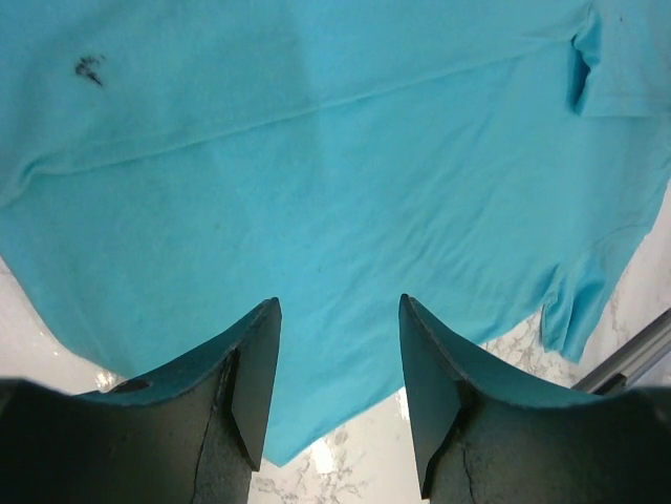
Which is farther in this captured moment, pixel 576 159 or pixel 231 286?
pixel 576 159

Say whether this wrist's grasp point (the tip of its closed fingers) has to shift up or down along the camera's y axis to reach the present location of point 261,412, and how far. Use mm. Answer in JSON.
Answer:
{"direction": "down", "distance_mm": 26}

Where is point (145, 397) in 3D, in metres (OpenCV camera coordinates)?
(-0.029, 0.021, 0.061)

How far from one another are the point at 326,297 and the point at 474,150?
0.507ft

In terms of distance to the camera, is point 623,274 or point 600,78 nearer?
point 600,78

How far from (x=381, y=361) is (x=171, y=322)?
0.546 ft

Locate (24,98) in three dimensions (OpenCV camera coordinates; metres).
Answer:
(-0.127, -0.062, 0.163)

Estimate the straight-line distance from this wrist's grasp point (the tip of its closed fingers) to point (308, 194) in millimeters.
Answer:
111

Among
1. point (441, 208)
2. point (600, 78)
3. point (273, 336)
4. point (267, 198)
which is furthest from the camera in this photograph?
point (600, 78)

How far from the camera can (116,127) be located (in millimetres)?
183

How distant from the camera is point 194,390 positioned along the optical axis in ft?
0.222

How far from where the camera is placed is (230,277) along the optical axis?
0.237 meters

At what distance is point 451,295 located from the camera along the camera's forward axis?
1.122 feet

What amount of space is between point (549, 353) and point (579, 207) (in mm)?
176

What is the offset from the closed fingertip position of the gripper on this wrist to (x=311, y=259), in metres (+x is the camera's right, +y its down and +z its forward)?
(-0.017, -0.015, 0.112)

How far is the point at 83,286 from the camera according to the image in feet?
0.649

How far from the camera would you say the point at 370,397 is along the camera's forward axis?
333 millimetres

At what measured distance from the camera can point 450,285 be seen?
1.109ft

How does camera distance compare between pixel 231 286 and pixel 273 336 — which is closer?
pixel 273 336

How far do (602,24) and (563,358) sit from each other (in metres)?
0.357

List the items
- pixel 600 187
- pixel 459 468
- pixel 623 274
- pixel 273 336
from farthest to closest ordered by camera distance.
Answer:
pixel 623 274
pixel 600 187
pixel 273 336
pixel 459 468

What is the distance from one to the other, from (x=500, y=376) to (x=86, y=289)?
7.73 inches

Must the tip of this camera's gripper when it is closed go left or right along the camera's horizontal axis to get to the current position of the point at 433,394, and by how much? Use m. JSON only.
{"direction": "right", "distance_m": 0.023}

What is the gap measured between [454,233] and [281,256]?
145mm

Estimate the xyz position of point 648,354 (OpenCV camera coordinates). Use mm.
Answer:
(477, 156, 632)

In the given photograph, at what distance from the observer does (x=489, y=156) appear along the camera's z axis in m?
0.315

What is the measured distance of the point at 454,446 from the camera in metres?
0.076
